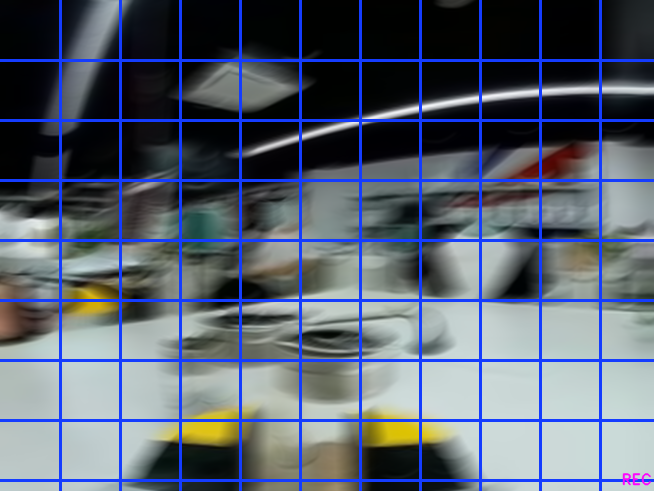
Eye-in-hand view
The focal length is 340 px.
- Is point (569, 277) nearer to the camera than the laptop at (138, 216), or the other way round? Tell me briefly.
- Going with the laptop at (138, 216).
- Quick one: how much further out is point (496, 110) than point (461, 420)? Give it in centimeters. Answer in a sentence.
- Point (496, 110) is farther by 393.2 centimeters.
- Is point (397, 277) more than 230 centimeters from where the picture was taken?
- yes
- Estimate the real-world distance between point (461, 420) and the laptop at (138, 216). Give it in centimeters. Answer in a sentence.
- I'd say 89.9 centimeters.
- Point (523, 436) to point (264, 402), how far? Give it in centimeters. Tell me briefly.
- About 24.6 centimeters.
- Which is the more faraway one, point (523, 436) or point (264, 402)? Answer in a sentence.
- The farther one is point (523, 436).
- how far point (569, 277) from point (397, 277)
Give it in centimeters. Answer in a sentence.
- It's about 236.5 centimeters.
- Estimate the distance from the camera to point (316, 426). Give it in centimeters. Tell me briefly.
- Approximately 15.4 centimeters.
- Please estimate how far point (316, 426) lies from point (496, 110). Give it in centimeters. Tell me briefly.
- Close to 522.5 centimeters.
